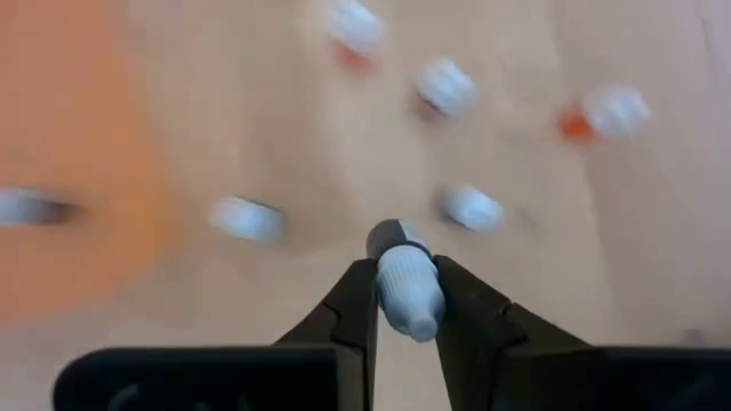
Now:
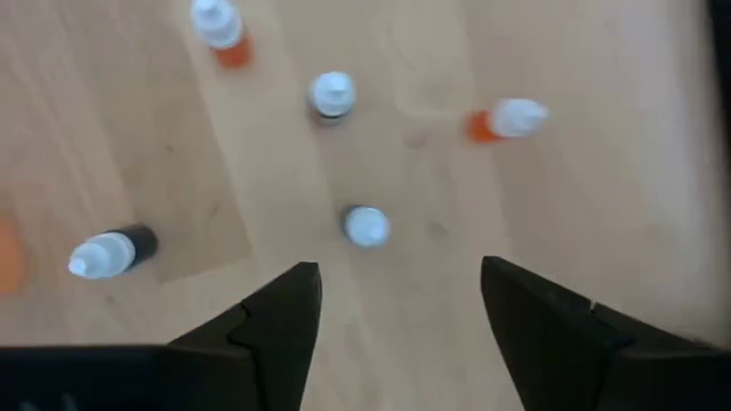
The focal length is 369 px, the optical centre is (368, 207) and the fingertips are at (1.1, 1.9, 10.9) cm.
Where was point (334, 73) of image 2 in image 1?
[444, 66]
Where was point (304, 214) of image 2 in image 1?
[409, 200]
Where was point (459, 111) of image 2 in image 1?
[551, 109]
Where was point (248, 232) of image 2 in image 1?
[359, 215]
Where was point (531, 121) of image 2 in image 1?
[634, 112]
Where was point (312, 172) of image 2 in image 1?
[417, 164]
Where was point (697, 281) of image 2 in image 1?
out of view
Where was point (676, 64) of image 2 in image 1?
out of view
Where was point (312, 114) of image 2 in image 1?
[420, 110]
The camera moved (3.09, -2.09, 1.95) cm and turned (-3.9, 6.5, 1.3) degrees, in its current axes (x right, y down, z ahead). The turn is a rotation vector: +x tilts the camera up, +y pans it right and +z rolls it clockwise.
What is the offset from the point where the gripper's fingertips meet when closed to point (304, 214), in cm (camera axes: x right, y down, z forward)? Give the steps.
Same point in image 1: (409, 200)
Lens distortion: small
Corrected for the turn = (409, 200) rotated by (3.9, -6.5, -1.3) degrees = (367, 174)
Shift in x = 367 - 304 = 63 px
Pixels from centre = 367 - 368 = -1 px
Depth = (focal length * move right - pixels from centre * move ahead) / shift = (369 * 3.09 - (-1) * 1.95) / 63 = (1140.21 - (-1.95)) / 63 = 1142.16 / 63 = 18.1 cm
Right of the camera = (x - centre x) * depth / focal length = (304 - 368) * 18.1 / 369 = -3.1 cm
Down from the camera = (y - centre y) * depth / focal length = (214 - 207) * 18.1 / 369 = 0.3 cm
From the fingertips = (right, down, depth) - fingertips = (-3.1, 0.3, 18.1) - (1.1, 1.9, 10.9) = (-4.2, -1.6, 7.2) cm
Would closing now pinch that exact spot? no
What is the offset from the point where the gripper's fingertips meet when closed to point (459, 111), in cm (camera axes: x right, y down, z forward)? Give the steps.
Same point in image 1: (551, 109)
Lens distortion: small
Corrected for the turn = (551, 109) rotated by (3.9, -6.5, -1.3) degrees = (502, 83)
Shift in x = 502 - 459 = 43 px
Pixels from centre = 502 - 368 = 134 px
Depth = (focal length * move right - pixels from centre * move ahead) / shift = (369 * 3.09 - 134 * 1.95) / 43 = (1140.21 - 261.3) / 43 = 878.91 / 43 = 20.4 cm
Right of the camera = (x - centre x) * depth / focal length = (459 - 368) * 20.4 / 369 = 5.0 cm
Down from the camera = (y - centre y) * depth / focal length = (111 - 207) * 20.4 / 369 = -5.3 cm
From the fingertips = (right, down, depth) - fingertips = (5.0, -5.3, 20.4) - (1.1, 1.9, 10.9) = (3.9, -7.2, 9.5) cm
Would closing now pinch that exact spot? no
